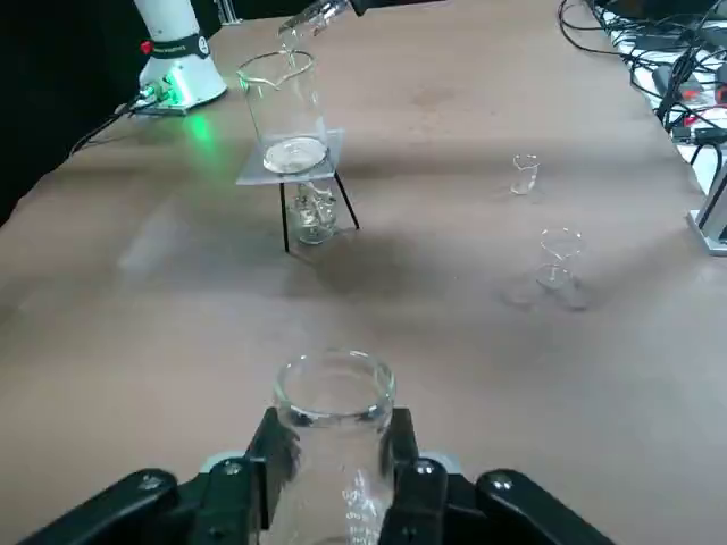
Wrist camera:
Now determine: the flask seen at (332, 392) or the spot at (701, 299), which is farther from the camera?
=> The spot at (701, 299).
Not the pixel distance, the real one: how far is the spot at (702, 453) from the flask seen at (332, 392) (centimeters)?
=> About 40.4 cm.
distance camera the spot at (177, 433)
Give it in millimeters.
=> About 461 mm.
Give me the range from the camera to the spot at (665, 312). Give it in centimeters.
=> About 49.3 cm.
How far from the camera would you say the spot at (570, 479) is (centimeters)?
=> About 38.3 cm.
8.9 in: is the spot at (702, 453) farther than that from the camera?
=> Yes.
